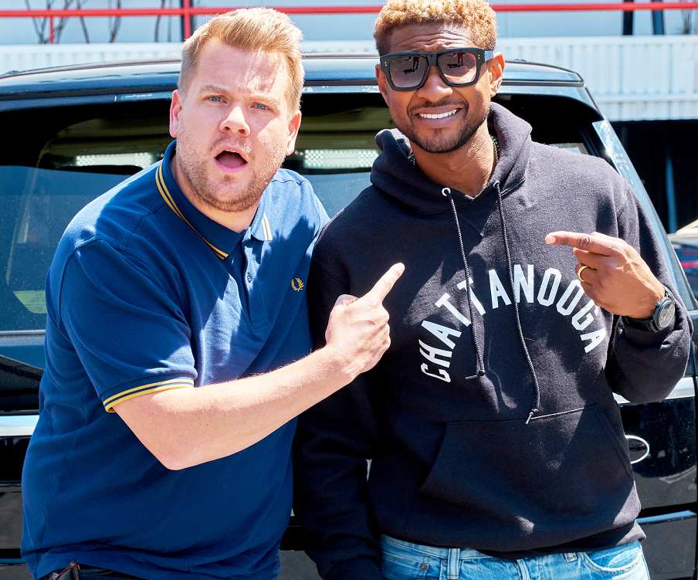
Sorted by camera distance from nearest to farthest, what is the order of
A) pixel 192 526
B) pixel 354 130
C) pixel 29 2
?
pixel 192 526 < pixel 354 130 < pixel 29 2

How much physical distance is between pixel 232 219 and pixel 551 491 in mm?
857

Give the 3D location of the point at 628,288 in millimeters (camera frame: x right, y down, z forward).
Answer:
(552, -3, 1722)

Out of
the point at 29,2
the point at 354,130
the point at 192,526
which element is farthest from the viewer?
the point at 29,2

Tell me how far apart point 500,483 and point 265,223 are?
74 cm

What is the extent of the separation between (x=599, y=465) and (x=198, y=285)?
0.91m

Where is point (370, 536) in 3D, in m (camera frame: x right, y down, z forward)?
(0.05, 0.53, 1.87)

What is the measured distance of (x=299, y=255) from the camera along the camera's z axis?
76.2 inches

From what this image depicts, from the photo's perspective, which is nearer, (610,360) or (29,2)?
(610,360)

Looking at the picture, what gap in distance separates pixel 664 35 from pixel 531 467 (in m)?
12.1

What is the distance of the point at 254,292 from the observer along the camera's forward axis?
1784 millimetres

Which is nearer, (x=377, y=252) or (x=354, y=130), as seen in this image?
(x=377, y=252)

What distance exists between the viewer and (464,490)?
5.80ft

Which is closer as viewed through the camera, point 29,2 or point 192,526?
point 192,526

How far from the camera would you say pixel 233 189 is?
5.73 ft

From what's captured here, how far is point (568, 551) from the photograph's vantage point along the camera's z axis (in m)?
1.79

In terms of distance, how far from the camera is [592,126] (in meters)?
2.52

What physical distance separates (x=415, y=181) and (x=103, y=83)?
3.37 feet

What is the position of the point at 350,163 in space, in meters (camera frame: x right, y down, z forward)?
(0.01, -0.38, 2.60)

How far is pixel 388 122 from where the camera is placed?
2651 millimetres

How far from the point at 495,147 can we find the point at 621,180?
0.98 ft

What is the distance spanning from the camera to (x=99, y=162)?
8.34ft

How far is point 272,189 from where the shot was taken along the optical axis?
209 cm
